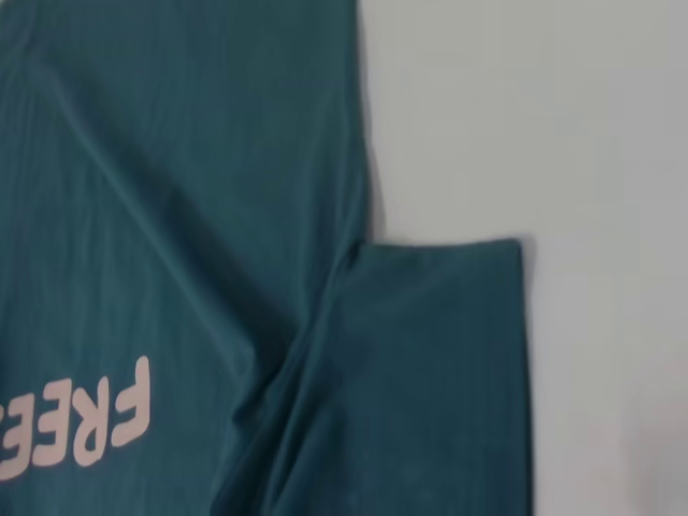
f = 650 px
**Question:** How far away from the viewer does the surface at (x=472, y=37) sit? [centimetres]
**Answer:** 31.2 centimetres or so.

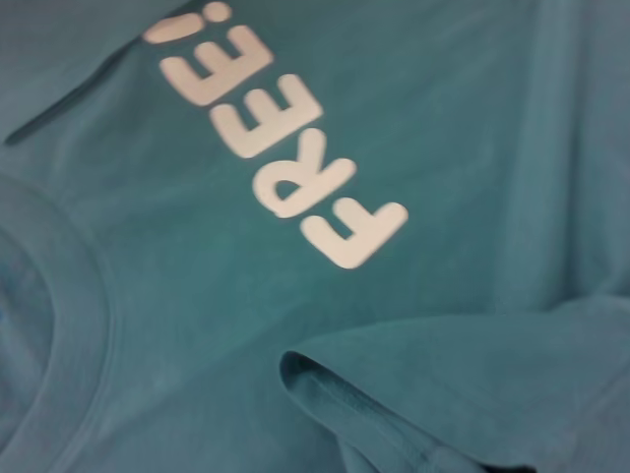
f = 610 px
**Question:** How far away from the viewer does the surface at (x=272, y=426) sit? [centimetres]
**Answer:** 26.2 centimetres or so.

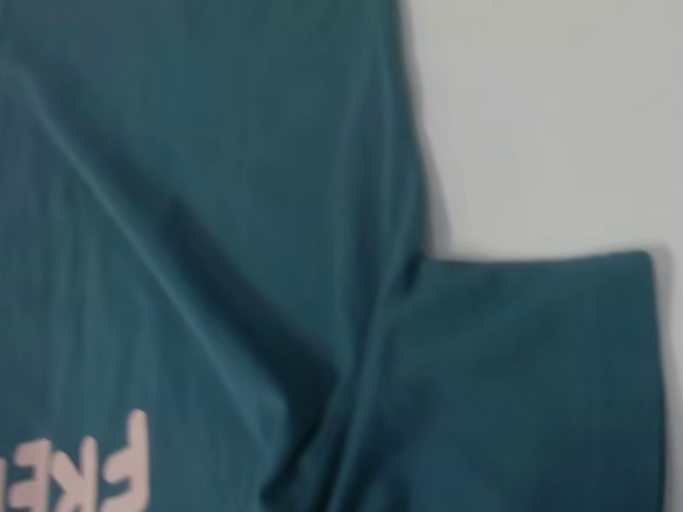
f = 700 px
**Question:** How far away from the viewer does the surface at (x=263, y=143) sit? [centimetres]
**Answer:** 33.4 centimetres or so.

